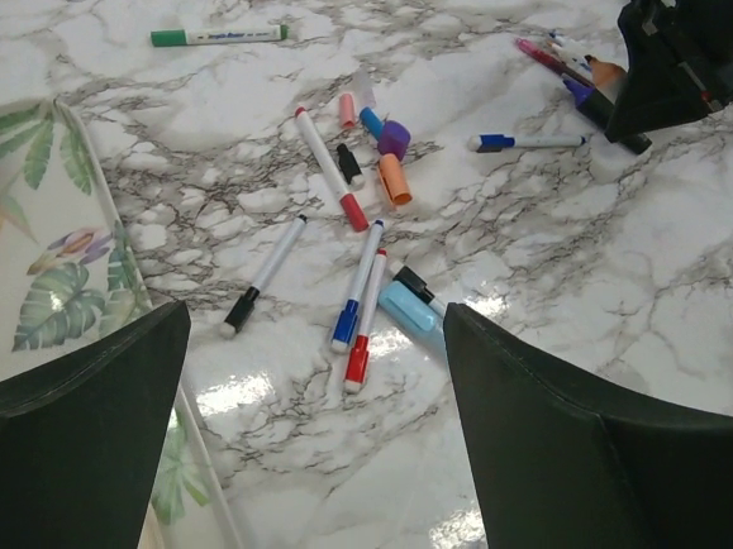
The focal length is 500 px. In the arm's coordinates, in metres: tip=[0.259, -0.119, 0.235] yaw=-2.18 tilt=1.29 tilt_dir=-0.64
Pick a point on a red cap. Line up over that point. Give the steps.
Red cap: at (350, 201)
Spot straight below the gripper: (296, 403)
Offset right in the image: about 0.038 m
Offset up in the image: about 0.156 m
Image right, in the arm's axes = (cos(yaw), sin(yaw)) = (cos(-2.18), sin(-2.18)) = (-0.572, -0.820)
Image up, in the arm's axes = (-sin(yaw), cos(yaw)) = (0.820, -0.572)
Move = offset right * image right + offset up * image up = 0.038 * (-0.572, -0.820) + 0.156 * (0.820, -0.572) = (0.106, -0.120) m
Target = tip + move = (0.259, -0.119) + (0.106, -0.120) = (0.365, -0.239) m
Distance to move = sqrt(0.106^2 + (-0.120)^2) = 0.160 m
Already lined up (within 0.02 m)? 0.160 >= 0.02, so no
